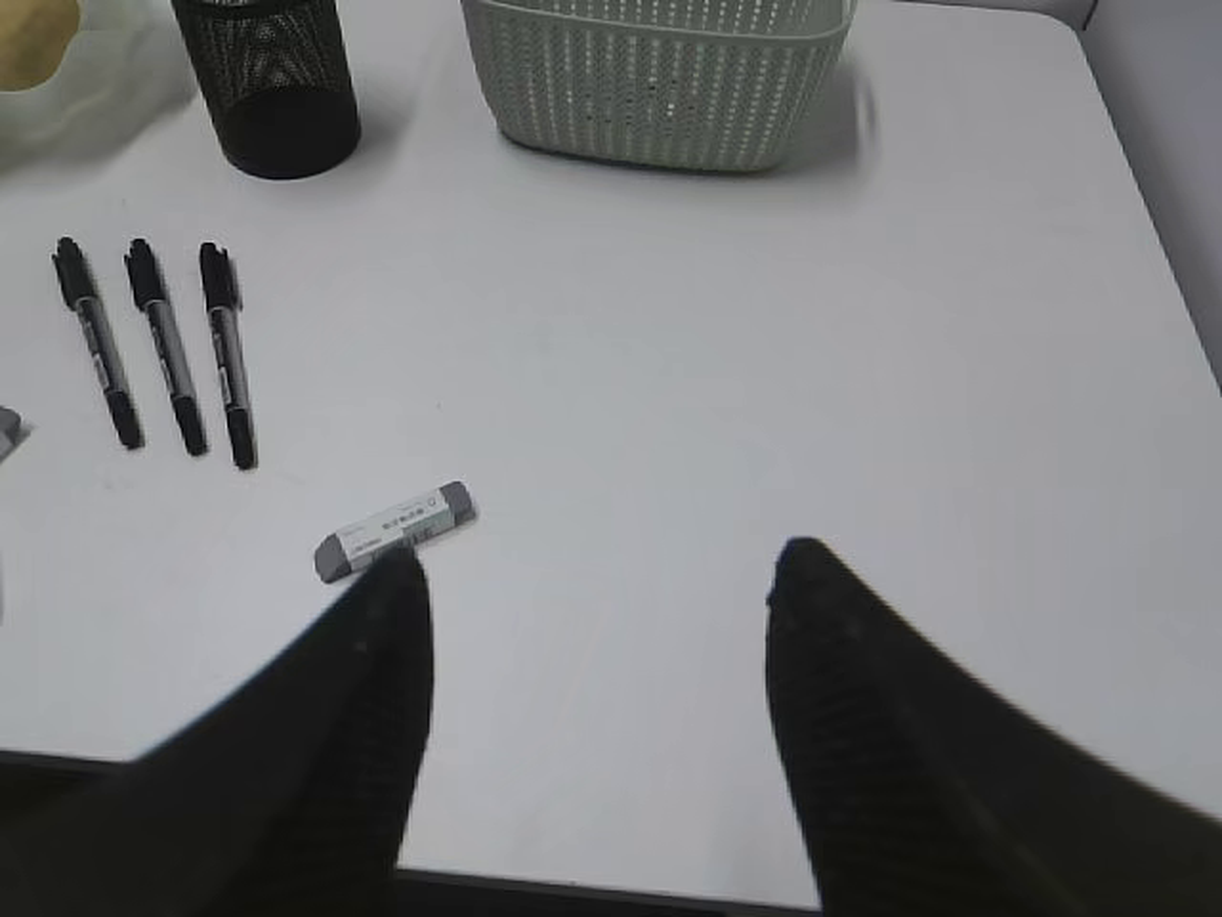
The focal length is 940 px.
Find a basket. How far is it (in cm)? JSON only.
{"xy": [673, 85], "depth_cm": 46.9}
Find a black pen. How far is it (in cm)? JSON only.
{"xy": [83, 300], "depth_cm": 43.5}
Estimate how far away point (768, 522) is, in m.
0.387
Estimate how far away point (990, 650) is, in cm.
35.8
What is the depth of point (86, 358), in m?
0.423
